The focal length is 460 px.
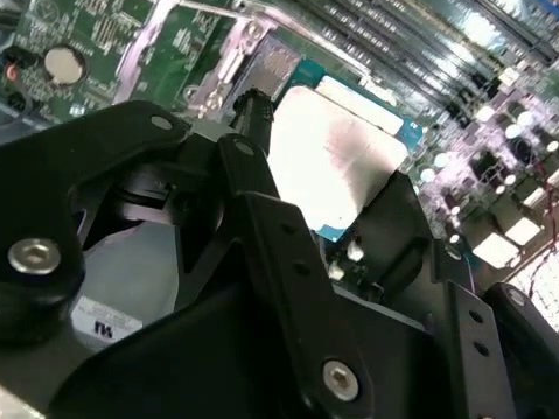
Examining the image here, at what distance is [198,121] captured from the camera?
4.91 inches

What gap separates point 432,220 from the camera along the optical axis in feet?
0.973

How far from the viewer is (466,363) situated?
0.265 ft

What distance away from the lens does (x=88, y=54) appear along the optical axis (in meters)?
0.250

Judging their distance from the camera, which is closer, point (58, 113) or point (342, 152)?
point (342, 152)

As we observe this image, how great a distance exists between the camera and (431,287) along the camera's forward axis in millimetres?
108

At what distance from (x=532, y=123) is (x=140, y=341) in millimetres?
258

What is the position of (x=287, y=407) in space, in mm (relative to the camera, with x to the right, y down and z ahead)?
(1, 27, 64)

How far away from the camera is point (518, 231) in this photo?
264mm

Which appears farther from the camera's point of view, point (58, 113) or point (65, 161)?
point (58, 113)

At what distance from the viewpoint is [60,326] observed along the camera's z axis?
67 mm

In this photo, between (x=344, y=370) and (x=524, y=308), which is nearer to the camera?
(x=344, y=370)

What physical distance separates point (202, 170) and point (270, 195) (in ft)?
0.062

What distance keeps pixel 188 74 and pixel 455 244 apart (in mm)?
197

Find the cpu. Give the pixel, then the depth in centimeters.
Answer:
[333,156], 14.8 centimeters

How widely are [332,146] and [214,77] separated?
0.118m

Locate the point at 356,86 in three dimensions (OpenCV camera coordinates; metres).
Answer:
(0.024, -0.038, 0.141)

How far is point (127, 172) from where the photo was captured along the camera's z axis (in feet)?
0.321
